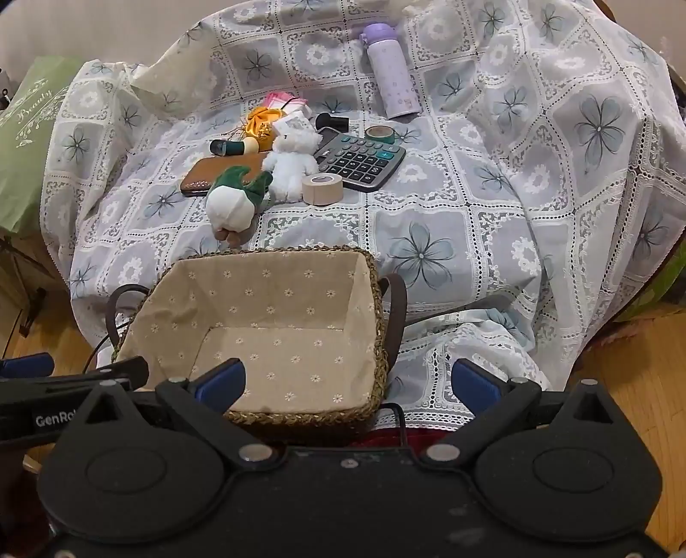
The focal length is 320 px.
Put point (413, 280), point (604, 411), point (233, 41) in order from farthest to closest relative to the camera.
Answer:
point (233, 41) > point (413, 280) > point (604, 411)

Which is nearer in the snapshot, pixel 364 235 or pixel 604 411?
pixel 604 411

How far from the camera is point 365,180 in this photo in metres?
0.392

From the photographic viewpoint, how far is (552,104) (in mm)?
275

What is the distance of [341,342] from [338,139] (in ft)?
1.010

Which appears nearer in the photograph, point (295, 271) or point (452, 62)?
point (295, 271)

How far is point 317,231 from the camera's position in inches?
13.69

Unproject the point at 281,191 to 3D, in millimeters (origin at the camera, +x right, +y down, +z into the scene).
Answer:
(-87, -115, 380)

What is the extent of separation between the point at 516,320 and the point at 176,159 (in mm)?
617

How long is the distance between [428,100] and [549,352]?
48.5 cm

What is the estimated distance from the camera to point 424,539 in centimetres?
3.5

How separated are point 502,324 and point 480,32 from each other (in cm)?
51.9

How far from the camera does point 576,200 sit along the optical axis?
0.265 meters

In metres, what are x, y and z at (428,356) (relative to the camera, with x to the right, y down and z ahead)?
(0.076, 0.070, 0.307)

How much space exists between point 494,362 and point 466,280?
9.0 cm

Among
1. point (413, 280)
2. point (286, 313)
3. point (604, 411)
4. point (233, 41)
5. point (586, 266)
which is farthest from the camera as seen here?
point (233, 41)

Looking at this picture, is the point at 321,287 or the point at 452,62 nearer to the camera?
the point at 321,287

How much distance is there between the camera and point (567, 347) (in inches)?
11.06

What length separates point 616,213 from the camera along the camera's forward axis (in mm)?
211

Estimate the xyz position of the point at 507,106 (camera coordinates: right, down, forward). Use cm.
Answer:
(22.5, -25.8, 37.2)

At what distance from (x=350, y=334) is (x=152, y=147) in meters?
0.600

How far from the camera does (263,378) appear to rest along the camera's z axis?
1.048 feet

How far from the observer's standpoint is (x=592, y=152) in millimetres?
233
